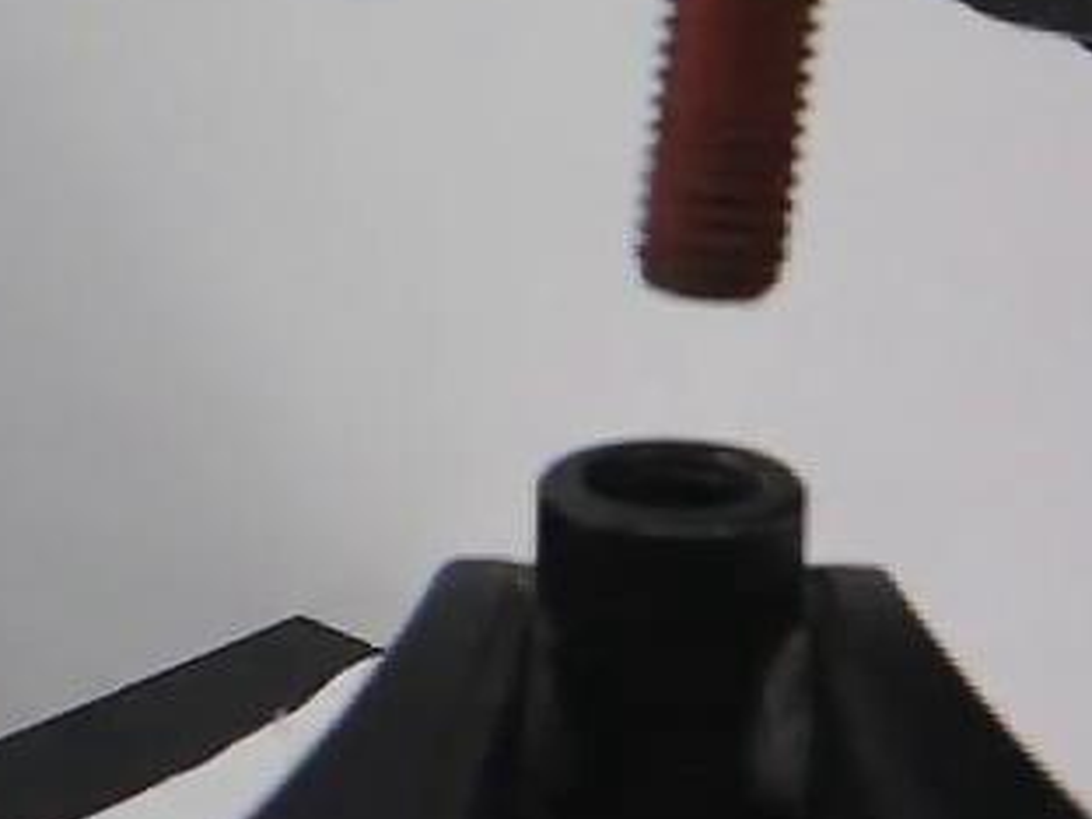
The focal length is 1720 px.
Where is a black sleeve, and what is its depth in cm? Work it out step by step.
Position in the image: (666, 666)
Endpoints: (547, 736), (764, 736)
Span in the image = 764 - 547 = 217 px
Actual span ≈ 1.3 cm
Depth = focal length · actual span / span in the image = 1720 · 1.3 / 217 = 10.3 cm
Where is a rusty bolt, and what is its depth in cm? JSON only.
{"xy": [740, 89], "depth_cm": 8.1}
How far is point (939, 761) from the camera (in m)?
0.088
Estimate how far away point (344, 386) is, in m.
0.868
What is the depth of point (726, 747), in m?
0.102
